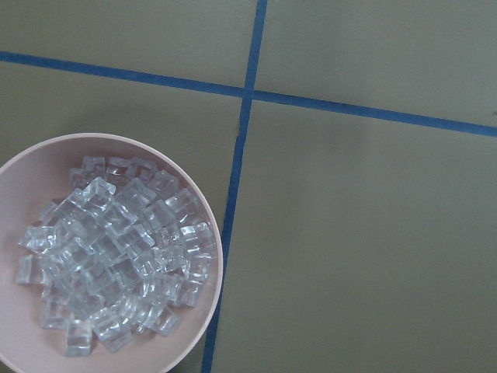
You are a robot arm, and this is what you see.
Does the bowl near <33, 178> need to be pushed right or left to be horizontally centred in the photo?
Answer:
right
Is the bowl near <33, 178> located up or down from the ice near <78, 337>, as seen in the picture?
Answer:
up
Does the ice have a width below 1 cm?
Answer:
no
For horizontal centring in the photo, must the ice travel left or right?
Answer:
right
